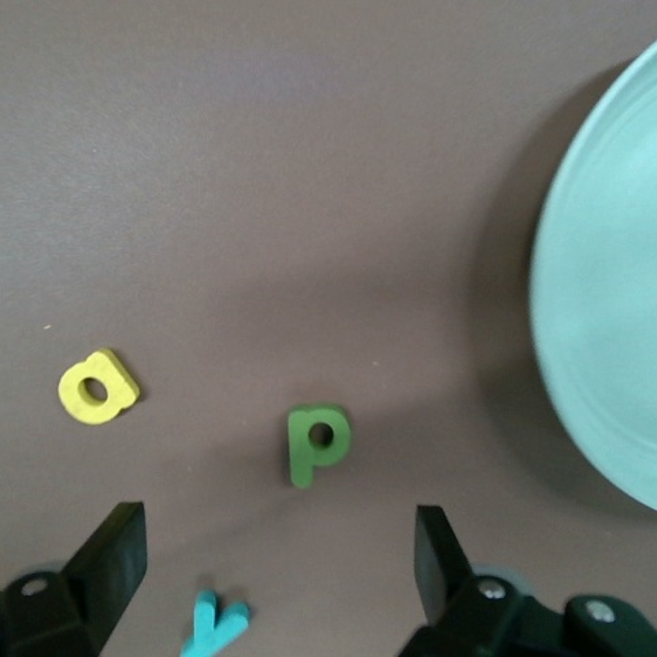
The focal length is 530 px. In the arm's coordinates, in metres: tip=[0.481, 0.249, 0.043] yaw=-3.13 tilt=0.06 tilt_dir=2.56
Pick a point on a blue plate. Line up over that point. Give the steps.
Blue plate: pixel (642, 300)
Where the gripper would land: (285, 463)
Error right in the image ≈ 0.142 m
Error up in the image ≈ 0.063 m
Image right, in the arm's axes = (cos(yaw), sin(yaw)) = (cos(-3.13), sin(-3.13)) = (-1.000, -0.012)
Image up, in the arm's axes = (-sin(yaw), cos(yaw)) = (0.012, -1.000)
Move = error right * image right + error up * image up = 0.142 * (-1.000, -0.012) + 0.063 * (0.012, -1.000) = (-0.141, -0.065) m
Target = tip + move = (0.481, 0.249) + (-0.141, -0.065) = (0.340, 0.184) m
Distance to move = sqrt((-0.141)^2 + (-0.065)^2) = 0.155 m
Lined up to begin with (within 0.02 m)? 0.155 >= 0.02, so no
